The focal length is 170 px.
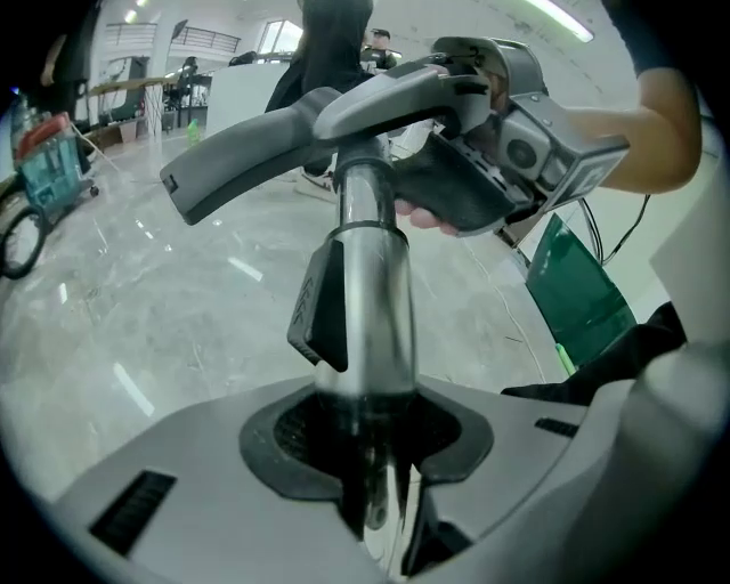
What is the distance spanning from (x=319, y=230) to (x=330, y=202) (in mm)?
255

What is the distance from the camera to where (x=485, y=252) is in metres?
1.18

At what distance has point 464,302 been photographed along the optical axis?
57.3cm

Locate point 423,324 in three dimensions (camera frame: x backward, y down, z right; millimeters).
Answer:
(-426, 90, 153)

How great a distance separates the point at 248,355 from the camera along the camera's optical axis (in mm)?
236

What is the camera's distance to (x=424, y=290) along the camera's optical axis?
20.70 inches

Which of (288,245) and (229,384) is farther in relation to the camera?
(288,245)

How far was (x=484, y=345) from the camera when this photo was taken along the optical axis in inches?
18.31

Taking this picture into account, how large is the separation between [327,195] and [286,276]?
0.50 m

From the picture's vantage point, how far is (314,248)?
0.46 meters

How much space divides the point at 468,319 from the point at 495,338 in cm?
13.9

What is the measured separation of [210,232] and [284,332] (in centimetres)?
36.0

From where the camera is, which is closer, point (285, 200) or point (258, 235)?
point (258, 235)

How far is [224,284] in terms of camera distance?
292mm

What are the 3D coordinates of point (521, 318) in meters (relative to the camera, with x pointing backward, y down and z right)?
(-0.712, 0.153, 0.825)

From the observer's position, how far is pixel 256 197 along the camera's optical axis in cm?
52.9

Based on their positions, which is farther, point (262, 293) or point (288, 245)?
point (288, 245)
